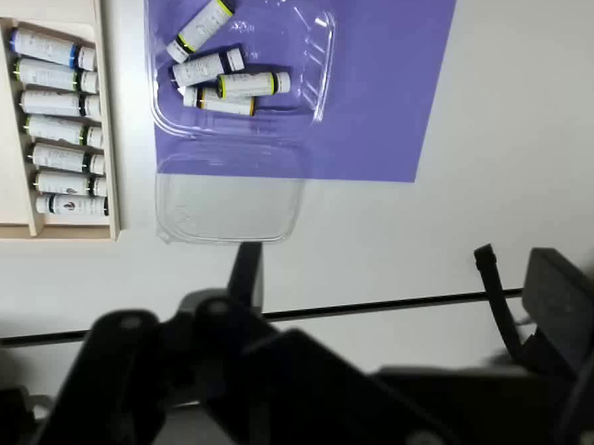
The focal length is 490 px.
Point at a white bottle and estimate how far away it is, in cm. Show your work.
Location: (212, 17)
Edges: (172, 56), (227, 2)
Span in pixels = sqrt((227 - 172)^2 + (56 - 2)^2) = 77 px
Actual span ≈ 7.8 cm
Depth = focal length * actual span / span in pixels = 490 * 7.8 / 77 = 49.6 cm
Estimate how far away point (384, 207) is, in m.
0.660
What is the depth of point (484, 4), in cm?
54.9
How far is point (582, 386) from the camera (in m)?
0.083
